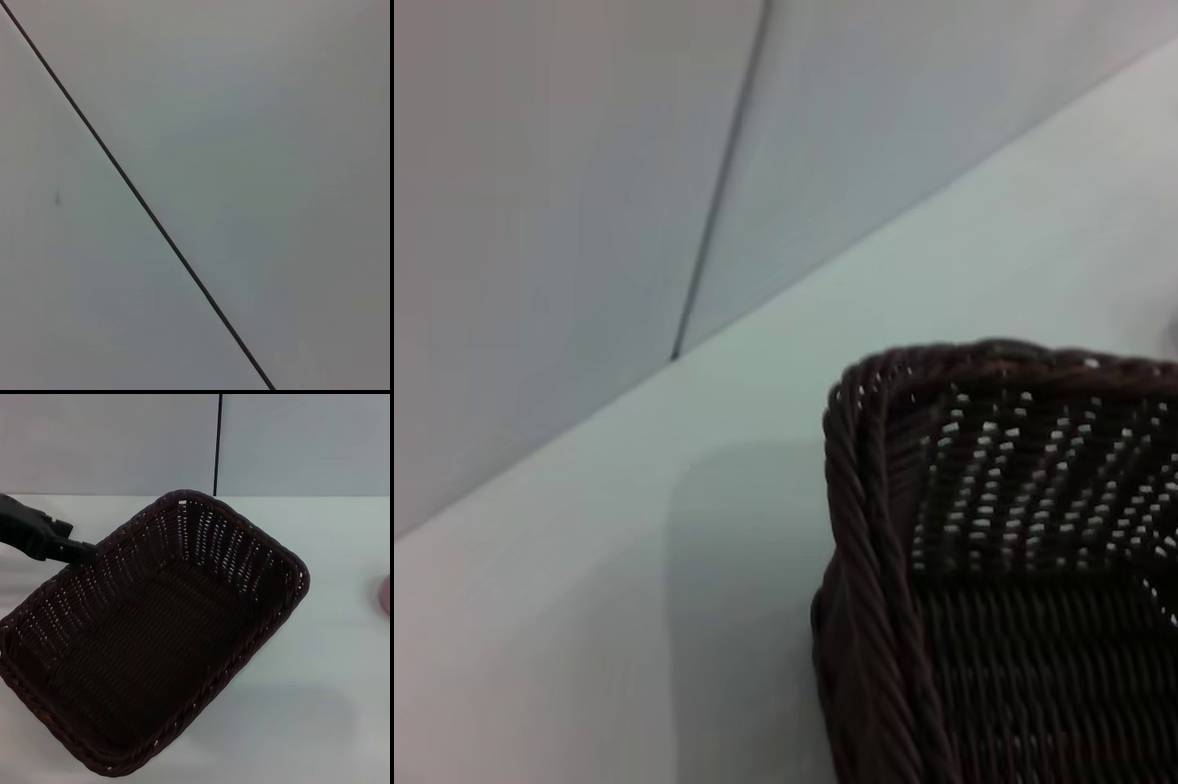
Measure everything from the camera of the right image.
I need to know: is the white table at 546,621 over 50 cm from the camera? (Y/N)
N
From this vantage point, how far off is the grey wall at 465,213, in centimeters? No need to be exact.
28 cm
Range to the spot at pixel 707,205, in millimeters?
374 mm
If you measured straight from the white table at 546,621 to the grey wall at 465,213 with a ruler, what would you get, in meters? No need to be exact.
0.17 m
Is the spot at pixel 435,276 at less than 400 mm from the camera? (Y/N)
Y
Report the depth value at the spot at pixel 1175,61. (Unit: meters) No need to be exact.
0.75 m
